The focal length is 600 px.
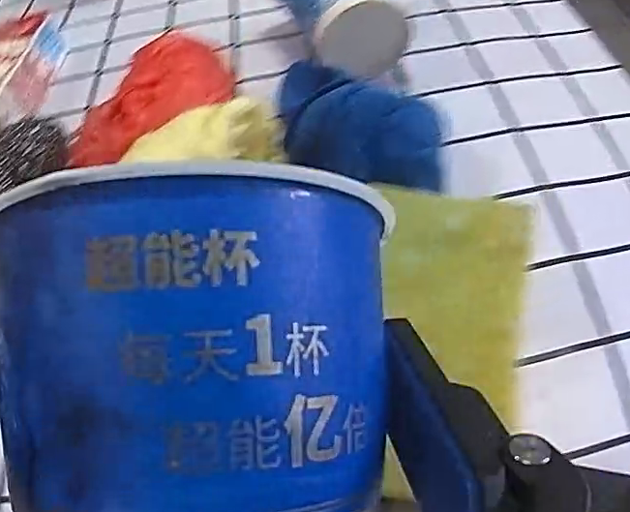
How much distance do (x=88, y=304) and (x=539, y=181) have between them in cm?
22.3

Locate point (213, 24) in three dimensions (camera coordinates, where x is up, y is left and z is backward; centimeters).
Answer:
(15.3, 6.5, -36.9)

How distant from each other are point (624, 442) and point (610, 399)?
0.02 m

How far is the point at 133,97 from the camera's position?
9.72 inches

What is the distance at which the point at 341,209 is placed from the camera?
0.314ft

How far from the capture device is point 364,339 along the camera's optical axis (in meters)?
0.10

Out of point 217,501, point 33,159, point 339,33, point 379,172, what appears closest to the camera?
point 217,501

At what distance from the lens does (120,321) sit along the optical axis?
0.259 feet

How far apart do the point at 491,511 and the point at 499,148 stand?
221 mm

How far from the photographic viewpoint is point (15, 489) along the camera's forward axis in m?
0.08

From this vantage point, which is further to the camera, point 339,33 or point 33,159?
point 339,33

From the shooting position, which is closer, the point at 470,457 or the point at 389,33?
the point at 470,457

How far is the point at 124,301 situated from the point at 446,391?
5.4 centimetres

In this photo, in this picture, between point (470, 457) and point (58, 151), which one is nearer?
point (470, 457)

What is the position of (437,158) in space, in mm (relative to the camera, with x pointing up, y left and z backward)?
(38, -50, -233)

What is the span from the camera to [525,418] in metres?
0.19

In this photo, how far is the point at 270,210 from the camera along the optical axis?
0.09 meters

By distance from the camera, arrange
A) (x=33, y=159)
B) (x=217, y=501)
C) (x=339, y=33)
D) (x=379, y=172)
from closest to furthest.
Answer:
(x=217, y=501), (x=379, y=172), (x=33, y=159), (x=339, y=33)

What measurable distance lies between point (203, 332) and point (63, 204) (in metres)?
0.03

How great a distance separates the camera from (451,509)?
0.267 feet

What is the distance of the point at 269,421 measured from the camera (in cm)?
8.1

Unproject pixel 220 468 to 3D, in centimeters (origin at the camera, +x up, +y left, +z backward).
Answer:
(-3.0, 1.2, -7.8)

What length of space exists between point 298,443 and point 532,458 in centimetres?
3.5
